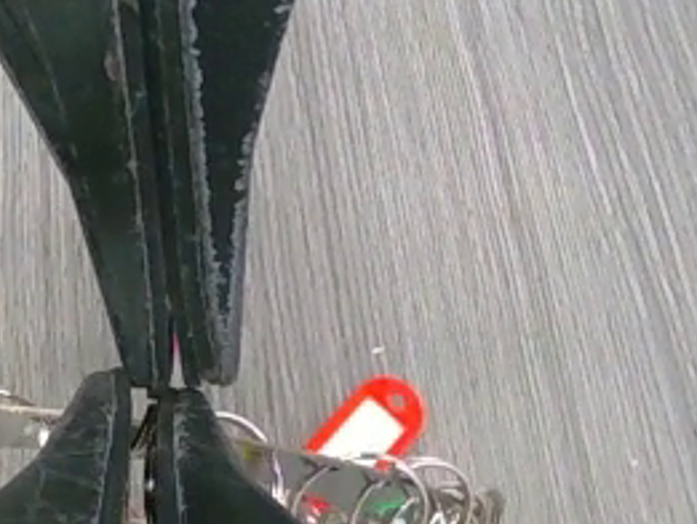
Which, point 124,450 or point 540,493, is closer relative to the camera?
point 124,450

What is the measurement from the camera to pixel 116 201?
0.115 metres

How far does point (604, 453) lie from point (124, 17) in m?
0.266

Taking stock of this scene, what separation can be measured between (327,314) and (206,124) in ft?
0.714

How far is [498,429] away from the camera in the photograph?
12.86 inches

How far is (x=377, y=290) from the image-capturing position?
0.334 m

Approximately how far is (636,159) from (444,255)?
3.27 inches

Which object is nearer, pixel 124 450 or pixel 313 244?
pixel 124 450

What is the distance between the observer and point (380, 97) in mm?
364

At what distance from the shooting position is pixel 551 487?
324 millimetres

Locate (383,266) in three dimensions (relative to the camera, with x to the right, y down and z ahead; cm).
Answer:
(1.0, 0.1, 33.8)

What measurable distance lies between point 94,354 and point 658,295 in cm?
18.4

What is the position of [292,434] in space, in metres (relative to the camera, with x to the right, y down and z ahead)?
(-0.017, 0.051, 0.308)

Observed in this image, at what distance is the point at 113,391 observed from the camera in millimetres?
137

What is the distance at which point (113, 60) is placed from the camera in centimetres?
10.2

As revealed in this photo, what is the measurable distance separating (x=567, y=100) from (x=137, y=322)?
283 millimetres

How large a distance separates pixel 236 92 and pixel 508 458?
9.23 inches

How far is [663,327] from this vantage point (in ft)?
1.172

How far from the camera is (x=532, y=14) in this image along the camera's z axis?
0.396m

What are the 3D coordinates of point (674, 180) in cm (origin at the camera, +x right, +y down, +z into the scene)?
(10.9, -2.8, 38.2)
